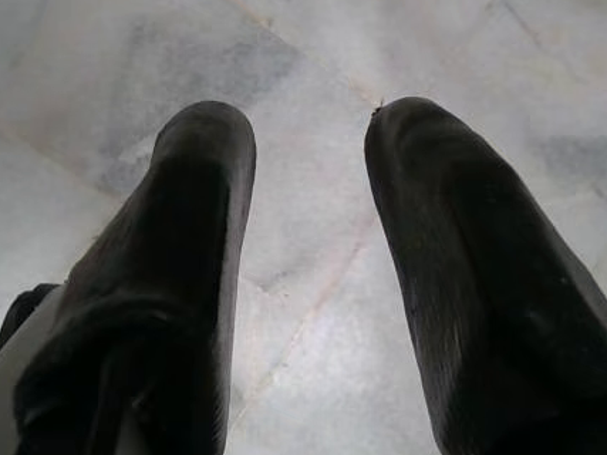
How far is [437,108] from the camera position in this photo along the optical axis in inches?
3.65

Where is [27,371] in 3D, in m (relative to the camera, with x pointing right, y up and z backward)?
(-0.037, -0.019, -0.077)

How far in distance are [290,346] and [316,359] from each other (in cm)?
3.5

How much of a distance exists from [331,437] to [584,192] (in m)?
0.441

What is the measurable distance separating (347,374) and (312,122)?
0.994 ft

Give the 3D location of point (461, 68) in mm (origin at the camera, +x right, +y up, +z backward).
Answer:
(186, 187, -673)

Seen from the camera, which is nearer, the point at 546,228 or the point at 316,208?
the point at 546,228

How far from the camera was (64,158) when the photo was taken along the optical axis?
61.5cm

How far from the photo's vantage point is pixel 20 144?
0.606 metres

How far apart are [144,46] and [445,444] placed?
59.6 centimetres

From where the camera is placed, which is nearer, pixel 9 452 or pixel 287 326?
pixel 9 452

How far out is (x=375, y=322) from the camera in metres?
0.701

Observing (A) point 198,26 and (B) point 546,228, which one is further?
(A) point 198,26

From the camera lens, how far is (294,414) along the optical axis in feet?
2.305

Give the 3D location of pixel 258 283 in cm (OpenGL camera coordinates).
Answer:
(-5.3, -6.4, -67.0)

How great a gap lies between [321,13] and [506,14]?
0.734ft

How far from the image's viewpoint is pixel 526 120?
701 mm

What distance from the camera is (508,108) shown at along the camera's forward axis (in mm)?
693

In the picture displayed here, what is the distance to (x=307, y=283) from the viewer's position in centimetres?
67.9

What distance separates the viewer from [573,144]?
0.719m

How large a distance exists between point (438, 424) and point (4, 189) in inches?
24.42
